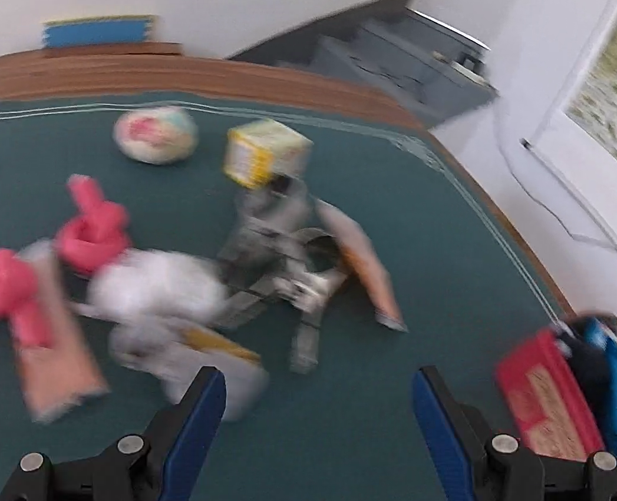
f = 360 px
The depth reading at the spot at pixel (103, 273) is 7.0 in.
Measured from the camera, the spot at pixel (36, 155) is 10.5 in away.
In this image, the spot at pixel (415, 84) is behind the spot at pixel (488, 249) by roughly 43.8 in.
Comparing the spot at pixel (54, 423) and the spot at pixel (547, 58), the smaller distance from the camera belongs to the spot at pixel (54, 423).
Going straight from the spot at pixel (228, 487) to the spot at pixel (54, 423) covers 3.7 in.
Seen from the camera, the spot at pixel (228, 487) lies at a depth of 5.7 in.
